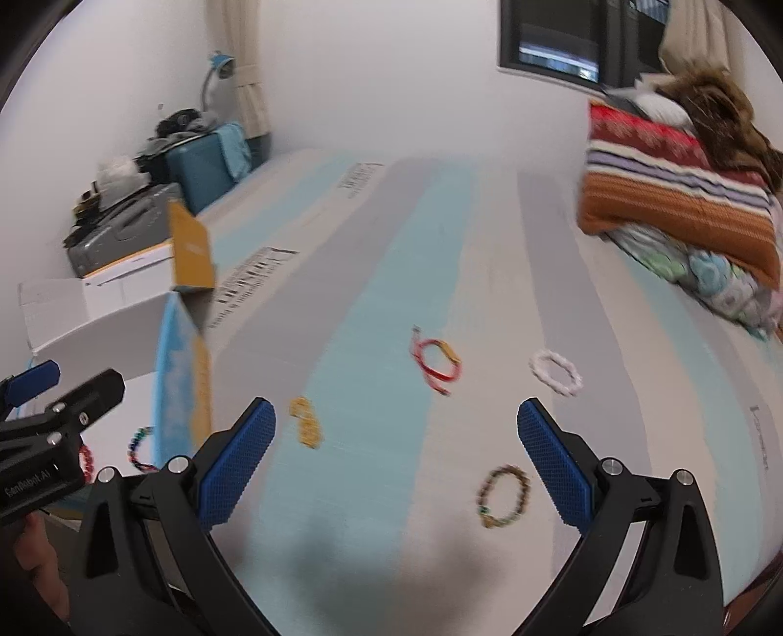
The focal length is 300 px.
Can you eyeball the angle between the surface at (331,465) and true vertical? about 90 deg
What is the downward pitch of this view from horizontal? about 42 deg
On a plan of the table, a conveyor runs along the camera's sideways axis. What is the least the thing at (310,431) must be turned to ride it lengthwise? about 64 deg
